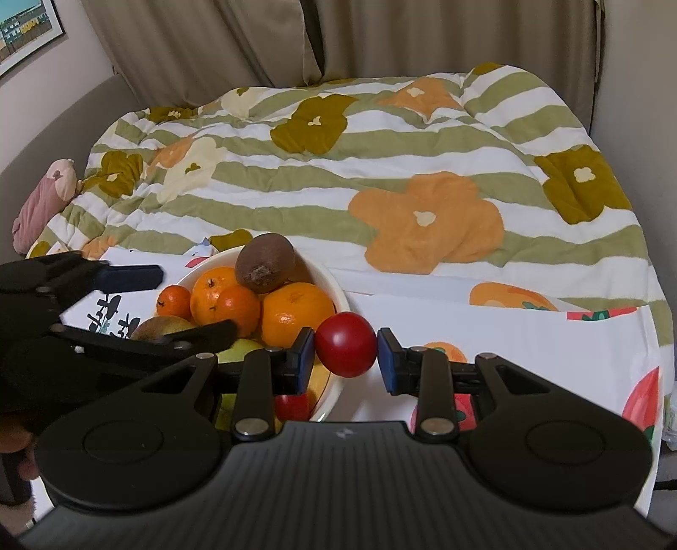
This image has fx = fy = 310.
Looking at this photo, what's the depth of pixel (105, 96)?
105.9 cm
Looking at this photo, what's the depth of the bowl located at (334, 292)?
23.3 cm
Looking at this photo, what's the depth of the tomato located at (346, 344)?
13.0 cm
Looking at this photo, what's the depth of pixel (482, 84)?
75.4 cm
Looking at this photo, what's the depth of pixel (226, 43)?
98.8 cm
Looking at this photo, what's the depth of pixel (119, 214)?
83.6 cm
